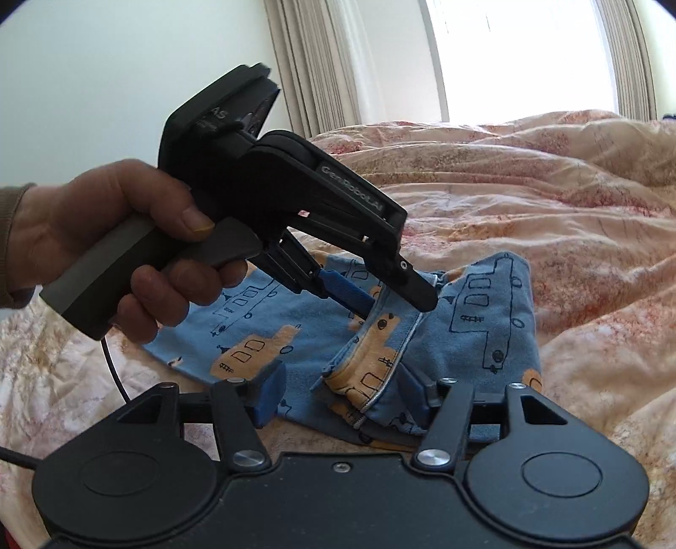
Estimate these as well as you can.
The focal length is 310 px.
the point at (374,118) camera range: 232.4cm
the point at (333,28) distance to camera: 195.0cm
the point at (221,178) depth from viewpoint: 14.3cm
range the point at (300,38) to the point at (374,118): 103.6cm
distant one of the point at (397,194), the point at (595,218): The point at (397,194)
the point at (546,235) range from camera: 25.7cm
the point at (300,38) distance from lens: 209.4cm
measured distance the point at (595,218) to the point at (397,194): 33.6cm
